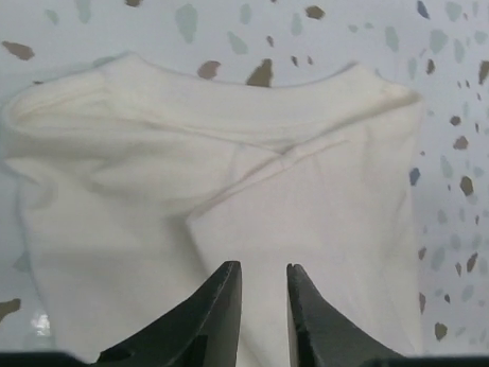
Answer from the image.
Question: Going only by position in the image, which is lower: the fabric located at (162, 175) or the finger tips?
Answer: the finger tips

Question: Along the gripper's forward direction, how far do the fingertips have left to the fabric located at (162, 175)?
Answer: 72 millimeters

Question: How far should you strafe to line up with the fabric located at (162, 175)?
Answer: left 55 millimeters

